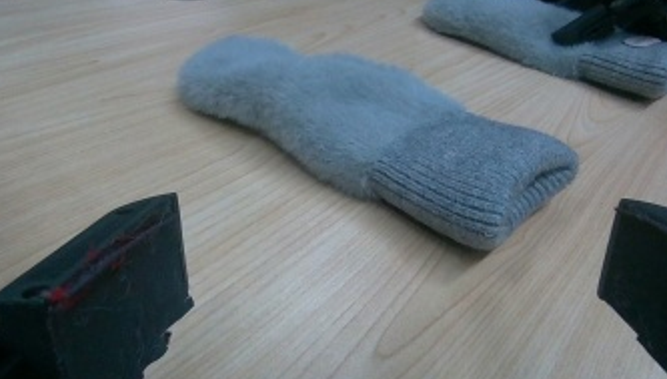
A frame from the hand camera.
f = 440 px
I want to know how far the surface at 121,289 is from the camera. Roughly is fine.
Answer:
7 centimeters.
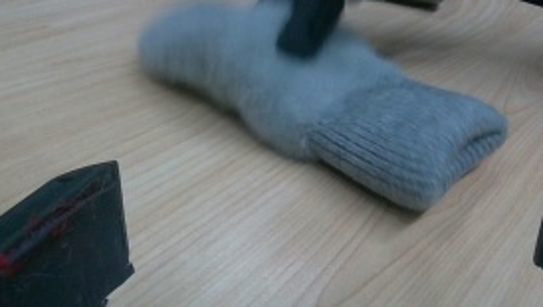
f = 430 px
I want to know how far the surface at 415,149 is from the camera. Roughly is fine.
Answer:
17 centimeters.
